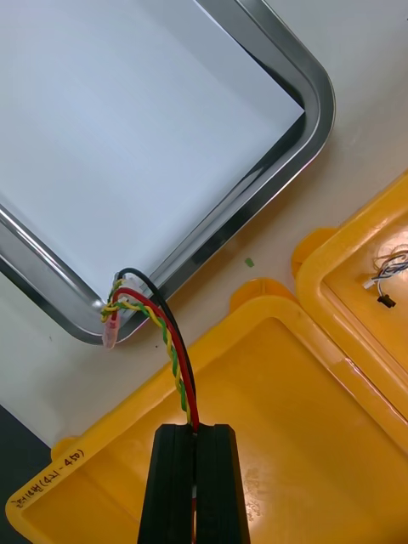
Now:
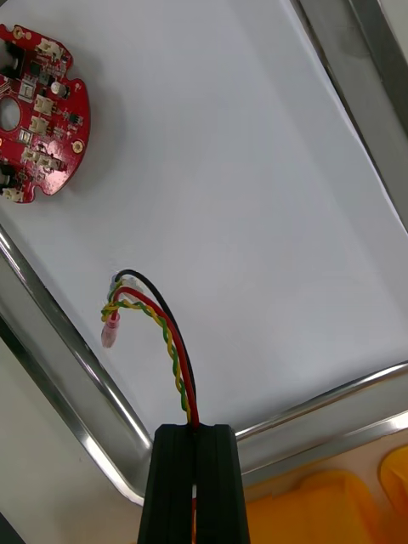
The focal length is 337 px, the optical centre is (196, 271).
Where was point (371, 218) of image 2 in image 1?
[197, 32]
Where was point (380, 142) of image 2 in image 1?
out of view
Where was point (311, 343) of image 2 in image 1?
[190, 162]
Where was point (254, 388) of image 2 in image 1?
[159, 218]
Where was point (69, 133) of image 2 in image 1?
out of view
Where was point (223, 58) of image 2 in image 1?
out of view
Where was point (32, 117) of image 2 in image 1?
out of view
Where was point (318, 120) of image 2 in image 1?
out of view
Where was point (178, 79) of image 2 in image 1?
out of view
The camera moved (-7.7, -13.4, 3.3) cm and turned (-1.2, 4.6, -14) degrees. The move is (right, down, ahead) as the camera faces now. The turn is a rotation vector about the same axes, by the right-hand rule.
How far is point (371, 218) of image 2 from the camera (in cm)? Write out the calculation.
Match in image 1: (197, 32)
Lens distortion: small
Corrected for the turn = (197, 32) rotated by (1.2, -4.6, 14) degrees = (229, 26)
Shift in y = 26 - 218 = -192 px
Pixels from centre = 26 - 271 = -245 px
Depth = (focal length · move down - pixels from centre · move ahead) / shift = (337 · (-13.4) - (-245) · 3.3) / (-192) = (-4515.8 - (-808.5)) / (-192) = -3707.3 / (-192) = 19.3 cm
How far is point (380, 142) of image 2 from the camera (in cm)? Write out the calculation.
Match in image 1: out of view, so can't triangulate
Depth by eye ≈ 17.3 cm
